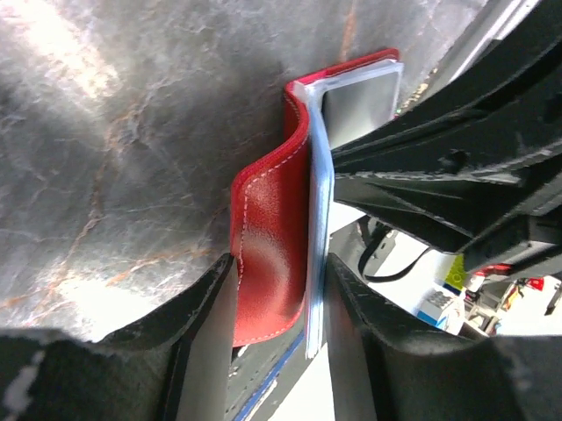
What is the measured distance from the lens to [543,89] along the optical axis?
0.321ft

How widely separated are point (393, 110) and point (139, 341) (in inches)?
7.22

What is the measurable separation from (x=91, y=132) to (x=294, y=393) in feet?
0.960

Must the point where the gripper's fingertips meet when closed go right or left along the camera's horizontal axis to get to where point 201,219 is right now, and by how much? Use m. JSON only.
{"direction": "left", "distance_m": 0.032}

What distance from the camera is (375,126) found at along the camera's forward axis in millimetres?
204

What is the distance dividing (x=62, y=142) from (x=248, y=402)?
0.230m

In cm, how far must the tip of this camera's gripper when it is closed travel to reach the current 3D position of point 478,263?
8.1

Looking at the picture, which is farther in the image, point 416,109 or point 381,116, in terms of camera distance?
point 381,116

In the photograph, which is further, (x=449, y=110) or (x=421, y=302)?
(x=421, y=302)

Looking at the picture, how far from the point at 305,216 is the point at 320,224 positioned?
1.3cm

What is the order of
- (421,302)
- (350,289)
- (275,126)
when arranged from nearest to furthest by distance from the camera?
1. (350,289)
2. (275,126)
3. (421,302)

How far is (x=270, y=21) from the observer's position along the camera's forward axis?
0.446 feet

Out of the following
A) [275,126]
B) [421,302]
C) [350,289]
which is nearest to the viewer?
[350,289]

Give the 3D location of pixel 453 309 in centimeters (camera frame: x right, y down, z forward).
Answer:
(28.8, 16.5, 62.8)

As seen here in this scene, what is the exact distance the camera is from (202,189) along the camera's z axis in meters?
0.148

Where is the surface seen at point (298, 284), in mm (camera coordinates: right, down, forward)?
(7, 29, 147)

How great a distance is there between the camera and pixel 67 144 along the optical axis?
10.4 centimetres

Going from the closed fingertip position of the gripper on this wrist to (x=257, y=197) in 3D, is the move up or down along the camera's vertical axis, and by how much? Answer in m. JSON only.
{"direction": "up", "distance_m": 0.023}

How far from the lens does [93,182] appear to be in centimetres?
11.5

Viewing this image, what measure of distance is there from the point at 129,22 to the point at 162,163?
0.145 ft

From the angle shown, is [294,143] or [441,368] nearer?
[441,368]

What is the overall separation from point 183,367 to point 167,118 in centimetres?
8.5

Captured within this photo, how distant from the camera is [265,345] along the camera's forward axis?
250mm

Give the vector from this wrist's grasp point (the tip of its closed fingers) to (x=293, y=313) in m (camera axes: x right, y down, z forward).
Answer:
(0.005, 0.023, 0.005)

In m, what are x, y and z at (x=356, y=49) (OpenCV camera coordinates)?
(0.036, -0.077, 0.180)

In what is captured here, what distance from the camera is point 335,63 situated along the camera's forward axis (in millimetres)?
173

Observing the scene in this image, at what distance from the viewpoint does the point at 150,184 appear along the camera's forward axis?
0.425 ft
